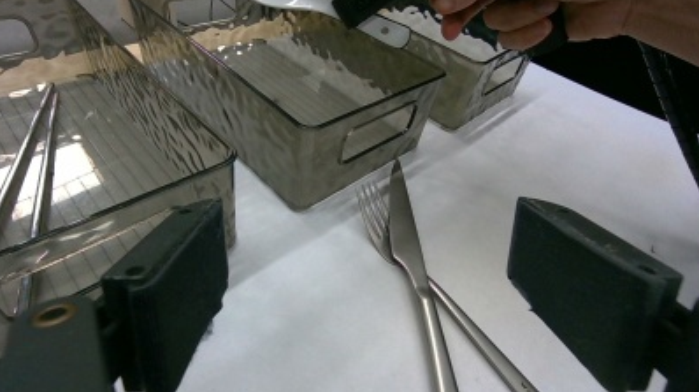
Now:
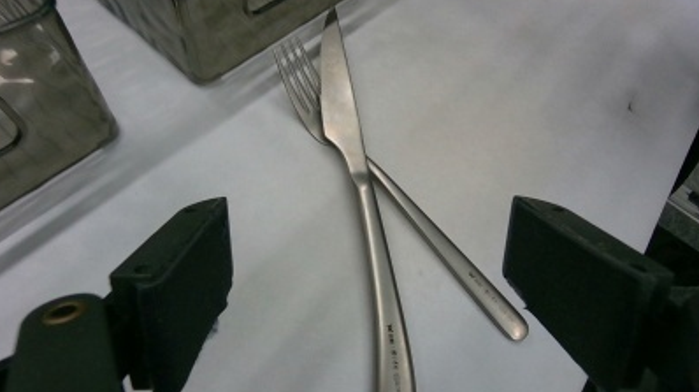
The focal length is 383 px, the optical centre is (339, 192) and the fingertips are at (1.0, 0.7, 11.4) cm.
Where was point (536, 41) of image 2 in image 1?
[560, 191]
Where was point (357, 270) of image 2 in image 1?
[422, 371]
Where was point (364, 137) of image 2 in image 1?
[424, 260]
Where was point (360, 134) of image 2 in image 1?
[421, 257]
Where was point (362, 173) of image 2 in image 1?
[424, 288]
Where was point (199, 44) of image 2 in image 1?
[302, 182]
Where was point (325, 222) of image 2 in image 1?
[393, 326]
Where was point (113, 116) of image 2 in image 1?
[235, 230]
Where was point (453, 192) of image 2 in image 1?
[502, 311]
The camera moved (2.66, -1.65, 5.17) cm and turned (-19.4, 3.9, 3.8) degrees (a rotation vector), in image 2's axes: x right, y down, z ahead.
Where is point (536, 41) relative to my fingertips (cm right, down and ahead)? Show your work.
In image 1: (560, 191)
Lens distortion: small
Corrected for the turn = (560, 191) rotated by (19.4, -3.9, -3.8) degrees = (535, 44)
Disparity in y = 44 − 41 = 3 px, too small to triangulate
Depth ≈ 28.5 cm
Right of the camera ≈ 14.9 cm
Down from the camera ≈ -11.4 cm
Offset = (right, down, depth) − fingertips = (14.9, -11.4, 28.5) − (1.0, 0.7, 11.4) = (13.9, -12.1, 17.1) cm
Is that point where the fingertips would close? no
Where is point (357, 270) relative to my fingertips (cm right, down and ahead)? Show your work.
In image 1: (422, 371)
Lens distortion: small
Corrected for the turn = (422, 371) rotated by (19.4, -3.9, -3.8) degrees = (395, 224)
Disparity in y = 224 − 270 = -46 px
Pixels from centre = 224 − 192 = 32 px
Depth = (focal length × move down − pixels from centre × move ahead) / disparity = (383 × (-1.65) − 32 × 5.17) / (-46) = (-631.95 − 165.44) / (-46) = -797.39 / (-46) = 17.3 cm
Right of the camera = (x − centre x) × depth / focal length = (357 − 339) × 17.3 / 383 = 0.8 cm
Down from the camera = (y − centre y) × depth / focal length = (270 − 192) × 17.3 / 383 = 3.5 cm
Offset = (right, down, depth) − fingertips = (0.8, 3.5, 17.3) − (1.0, 0.7, 11.4) = (-0.2, 2.8, 5.9) cm
Is that point where the fingertips would close? no
